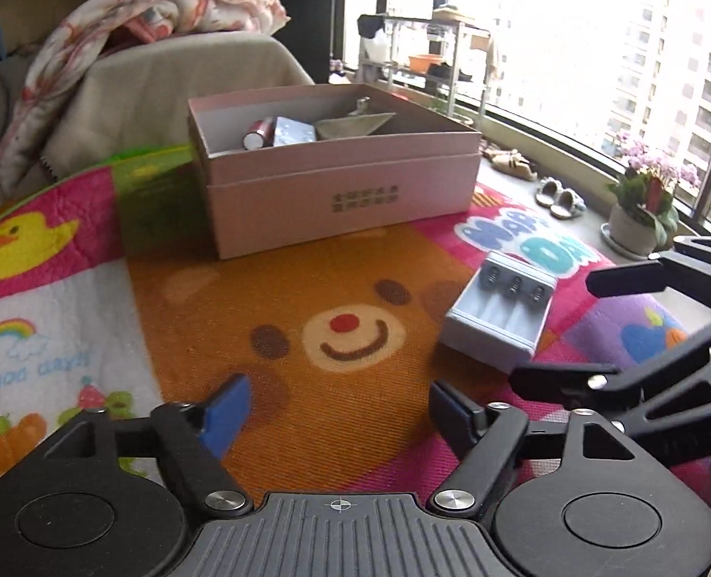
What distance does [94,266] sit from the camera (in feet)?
0.731

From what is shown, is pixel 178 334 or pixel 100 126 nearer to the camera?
pixel 178 334

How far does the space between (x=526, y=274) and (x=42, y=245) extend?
356 millimetres

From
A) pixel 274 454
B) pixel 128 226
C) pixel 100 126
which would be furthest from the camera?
pixel 100 126

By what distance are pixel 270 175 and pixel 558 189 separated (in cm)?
181.1

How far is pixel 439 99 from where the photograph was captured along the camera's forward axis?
214.3 centimetres

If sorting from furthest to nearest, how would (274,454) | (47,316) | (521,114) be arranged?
(521,114) > (47,316) > (274,454)

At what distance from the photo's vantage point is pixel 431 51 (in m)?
2.348

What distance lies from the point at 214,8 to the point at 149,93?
16.3 cm

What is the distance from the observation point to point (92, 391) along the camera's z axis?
0.492 ft

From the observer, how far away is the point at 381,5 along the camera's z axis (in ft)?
8.522

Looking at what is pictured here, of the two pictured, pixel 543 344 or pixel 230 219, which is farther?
pixel 230 219

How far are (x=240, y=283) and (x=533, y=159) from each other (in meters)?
2.152

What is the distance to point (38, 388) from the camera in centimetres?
14.3

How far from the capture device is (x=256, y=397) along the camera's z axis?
161 mm

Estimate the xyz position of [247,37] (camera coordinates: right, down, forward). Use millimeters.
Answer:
(-133, -319, 404)

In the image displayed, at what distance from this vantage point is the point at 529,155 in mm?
1958

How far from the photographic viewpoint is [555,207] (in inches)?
63.38

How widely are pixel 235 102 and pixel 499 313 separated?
0.317m

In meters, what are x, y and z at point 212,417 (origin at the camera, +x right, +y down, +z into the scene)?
(-0.040, 0.037, 0.101)

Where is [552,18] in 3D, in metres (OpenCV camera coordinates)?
(1.216, -1.634, 1.709)

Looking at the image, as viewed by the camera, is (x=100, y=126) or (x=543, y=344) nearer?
(x=543, y=344)

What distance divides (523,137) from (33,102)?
222.5 cm
